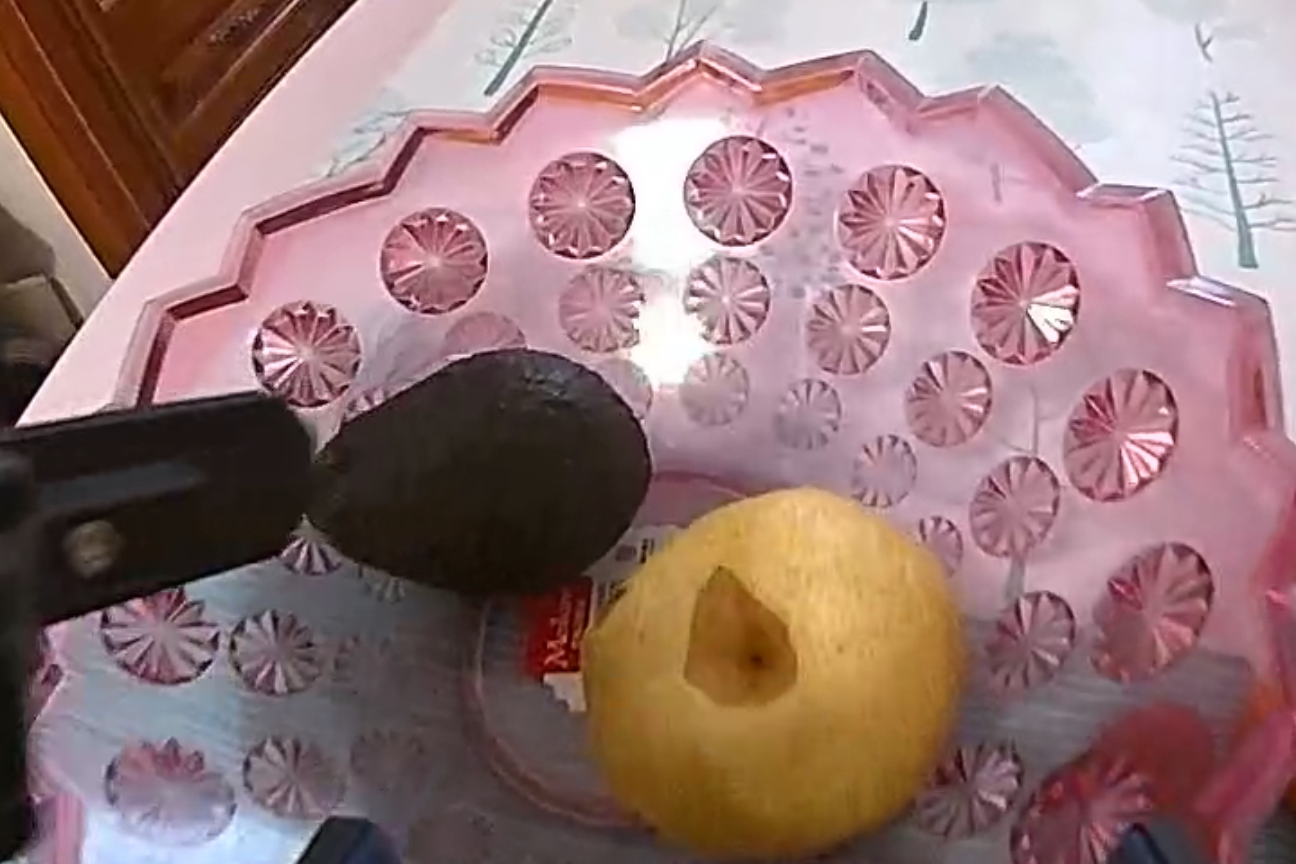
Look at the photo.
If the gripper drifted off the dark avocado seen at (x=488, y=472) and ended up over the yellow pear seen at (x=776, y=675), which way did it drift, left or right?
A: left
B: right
B
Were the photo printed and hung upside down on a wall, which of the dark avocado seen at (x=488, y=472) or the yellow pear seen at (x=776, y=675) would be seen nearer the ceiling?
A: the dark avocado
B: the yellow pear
B
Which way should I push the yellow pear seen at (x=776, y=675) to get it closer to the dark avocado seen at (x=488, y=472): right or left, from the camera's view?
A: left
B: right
A
